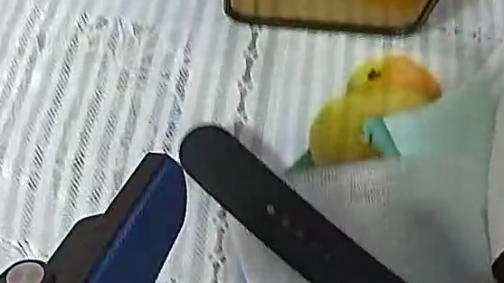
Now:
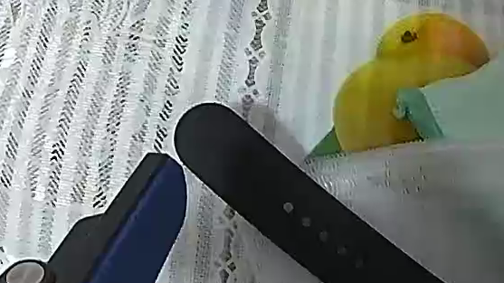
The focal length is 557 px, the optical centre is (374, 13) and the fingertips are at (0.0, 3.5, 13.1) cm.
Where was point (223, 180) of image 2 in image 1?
[218, 187]
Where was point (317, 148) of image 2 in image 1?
[295, 163]
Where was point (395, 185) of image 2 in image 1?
[360, 195]
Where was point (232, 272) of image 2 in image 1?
[222, 263]
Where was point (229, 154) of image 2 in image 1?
[223, 166]
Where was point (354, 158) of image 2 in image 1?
[326, 172]
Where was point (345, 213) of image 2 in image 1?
[318, 217]
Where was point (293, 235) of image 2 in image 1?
[274, 233]
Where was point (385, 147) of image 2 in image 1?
[351, 164]
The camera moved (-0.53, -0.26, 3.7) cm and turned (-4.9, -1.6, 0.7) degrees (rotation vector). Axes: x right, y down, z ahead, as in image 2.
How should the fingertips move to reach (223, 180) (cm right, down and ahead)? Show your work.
Same point in image 1: (218, 187)
Lens distortion: significant, but it mostly cancels in the depth
Corrected for the turn = (218, 187) rotated by (4.9, 1.6, -0.7) degrees = (240, 137)
Parallax in y = 137 - 180 = -43 px
Pixels from centre = 137 - 13 = 124 px
Depth = (focal length * move down - pixels from centre * move ahead) / parallax = (557 * (-0.26) - 124 * 3.7) / (-43) = (-144.82 - 458.8) / (-43) = -603.62 / (-43) = 14.0 cm
Right of the camera ≈ -4.0 cm
Down from the camera ≈ 4.5 cm
From the fingertips = (right, down, depth) - fingertips = (-4.0, 4.5, 14.0) - (0.0, 3.5, 13.1) = (-4.0, 1.0, 0.9) cm
Between the fingers? maybe
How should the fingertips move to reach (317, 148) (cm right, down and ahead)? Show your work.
Same point in image 1: (295, 163)
Lens distortion: too large to triangulate
Depth by eye ≈ 16.5 cm
Right of the camera = (x - centre x) * depth / focal length = (317 - 374) * 16.5 / 557 = -1.7 cm
Down from the camera = (y - centre y) * depth / focal length = (148 - 13) * 16.5 / 557 = 4.0 cm
From the fingertips = (right, down, depth) - fingertips = (-1.7, 4.0, 16.5) - (0.0, 3.5, 13.1) = (-1.7, 0.5, 3.4) cm
Between the fingers? no
